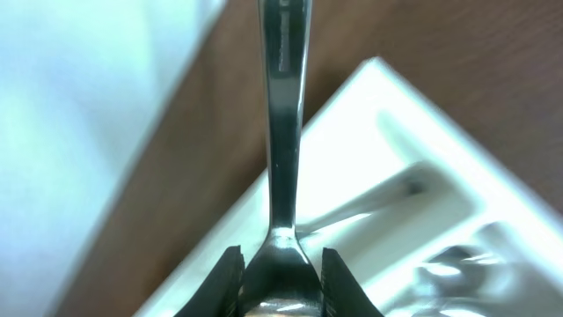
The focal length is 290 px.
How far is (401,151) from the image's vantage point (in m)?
0.23

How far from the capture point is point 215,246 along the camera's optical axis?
312 millimetres

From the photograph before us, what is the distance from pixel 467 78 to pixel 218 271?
0.704 ft

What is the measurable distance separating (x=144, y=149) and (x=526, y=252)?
0.41 m

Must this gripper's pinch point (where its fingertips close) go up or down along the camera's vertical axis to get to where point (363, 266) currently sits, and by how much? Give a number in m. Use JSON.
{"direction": "down", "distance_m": 0.062}

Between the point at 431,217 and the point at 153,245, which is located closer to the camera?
the point at 431,217

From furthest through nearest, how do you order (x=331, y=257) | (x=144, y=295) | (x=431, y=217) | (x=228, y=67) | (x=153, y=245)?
(x=144, y=295) > (x=153, y=245) > (x=228, y=67) > (x=431, y=217) > (x=331, y=257)

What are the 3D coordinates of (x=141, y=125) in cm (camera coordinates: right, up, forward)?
(-18.3, 4.2, 37.7)

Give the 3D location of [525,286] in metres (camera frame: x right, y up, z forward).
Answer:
(0.176, -0.092, 0.202)

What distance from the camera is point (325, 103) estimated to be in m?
0.25

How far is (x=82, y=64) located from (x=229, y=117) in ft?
0.49

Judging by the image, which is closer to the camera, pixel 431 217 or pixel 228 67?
pixel 431 217

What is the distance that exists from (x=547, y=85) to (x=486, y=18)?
0.191 feet

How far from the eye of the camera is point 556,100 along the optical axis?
181mm

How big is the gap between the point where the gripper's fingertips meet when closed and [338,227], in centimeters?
17.7

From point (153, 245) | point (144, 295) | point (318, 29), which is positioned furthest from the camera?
point (144, 295)

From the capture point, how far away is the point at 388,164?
0.764 ft

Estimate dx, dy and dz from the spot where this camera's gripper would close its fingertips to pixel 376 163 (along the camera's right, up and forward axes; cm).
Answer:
(8.1, 3.0, 14.2)

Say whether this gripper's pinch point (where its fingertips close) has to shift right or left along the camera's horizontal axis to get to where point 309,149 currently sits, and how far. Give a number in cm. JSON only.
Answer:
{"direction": "right", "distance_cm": 2.8}

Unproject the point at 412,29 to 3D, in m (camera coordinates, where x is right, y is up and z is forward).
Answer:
(0.100, 0.096, 0.213)

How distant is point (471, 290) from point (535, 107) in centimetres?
14.0

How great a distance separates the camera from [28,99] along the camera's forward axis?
272mm

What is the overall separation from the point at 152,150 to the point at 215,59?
15.5 centimetres

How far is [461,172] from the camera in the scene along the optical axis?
20.9 cm

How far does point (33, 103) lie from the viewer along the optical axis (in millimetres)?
277

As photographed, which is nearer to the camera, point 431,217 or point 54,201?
point 431,217

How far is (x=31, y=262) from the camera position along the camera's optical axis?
1.679ft
